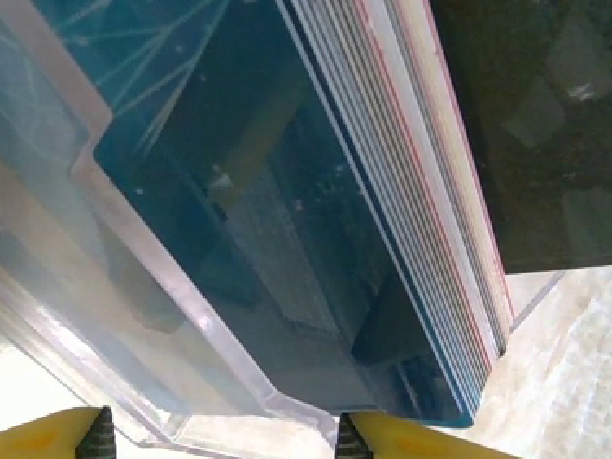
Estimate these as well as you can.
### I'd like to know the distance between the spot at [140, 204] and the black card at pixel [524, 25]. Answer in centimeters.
roughly 5.0 centimeters

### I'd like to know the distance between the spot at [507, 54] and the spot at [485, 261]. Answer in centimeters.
roughly 2.8 centimeters

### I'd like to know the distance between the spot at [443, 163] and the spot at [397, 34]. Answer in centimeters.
roughly 1.8 centimeters

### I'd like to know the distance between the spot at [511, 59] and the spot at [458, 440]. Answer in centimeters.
roughly 4.7 centimeters

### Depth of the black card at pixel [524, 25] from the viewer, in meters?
roughly 0.076 meters

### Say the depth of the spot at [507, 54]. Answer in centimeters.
roughly 7.8 centimeters

